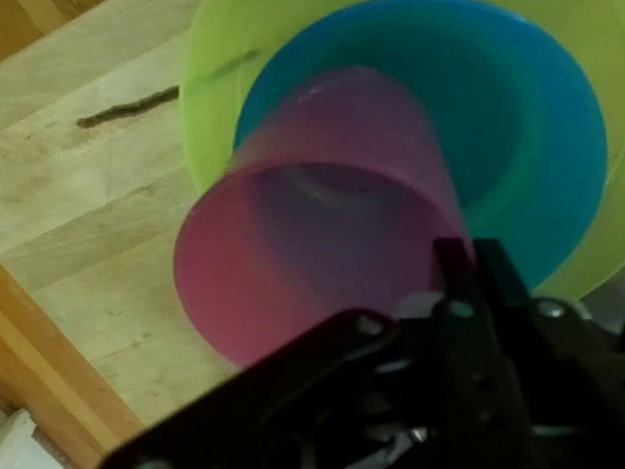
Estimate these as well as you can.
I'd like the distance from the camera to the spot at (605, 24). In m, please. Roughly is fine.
I'd estimate 0.22 m.
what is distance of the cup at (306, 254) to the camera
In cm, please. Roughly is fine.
Estimated at 19 cm.
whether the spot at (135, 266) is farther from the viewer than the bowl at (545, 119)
yes
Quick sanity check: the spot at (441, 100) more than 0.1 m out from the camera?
yes
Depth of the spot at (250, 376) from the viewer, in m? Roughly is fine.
I'd say 0.11 m.
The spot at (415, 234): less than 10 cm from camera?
no
